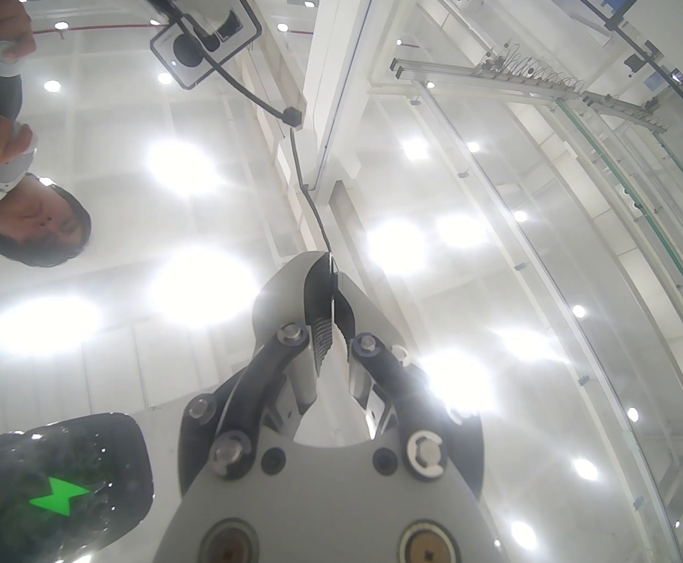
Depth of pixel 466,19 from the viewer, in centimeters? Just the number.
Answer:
422.0
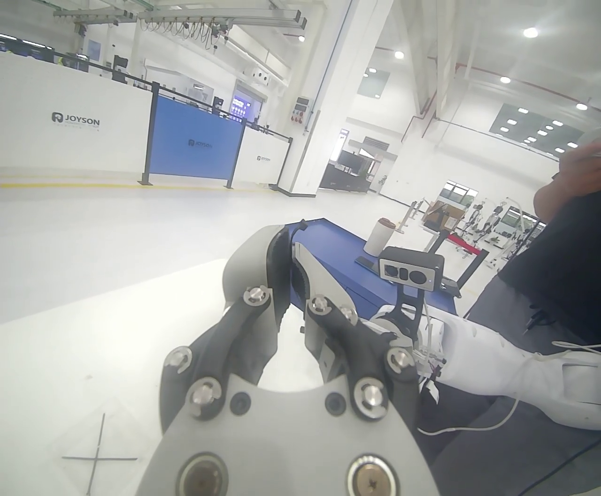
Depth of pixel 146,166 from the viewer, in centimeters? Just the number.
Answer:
270.7
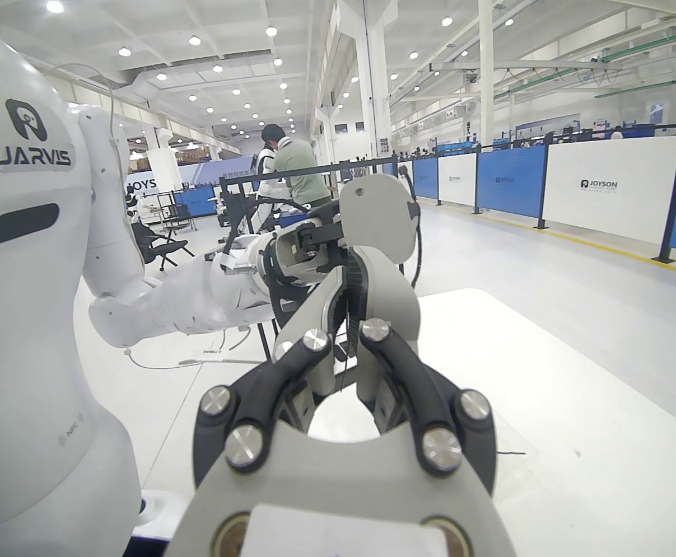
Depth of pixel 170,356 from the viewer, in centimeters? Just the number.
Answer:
202.4
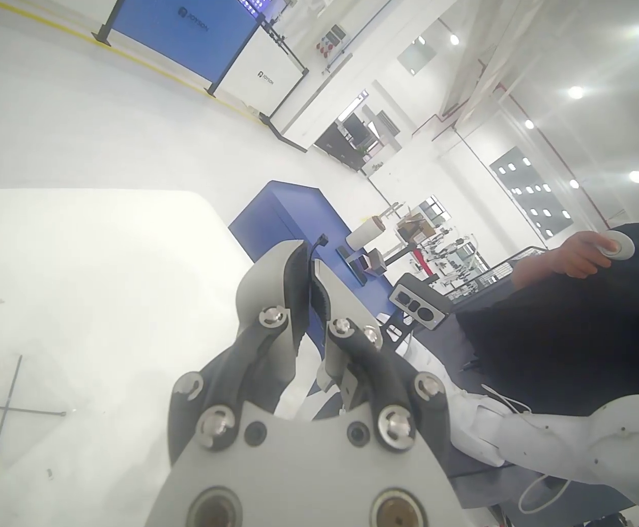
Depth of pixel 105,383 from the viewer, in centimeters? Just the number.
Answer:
28.9
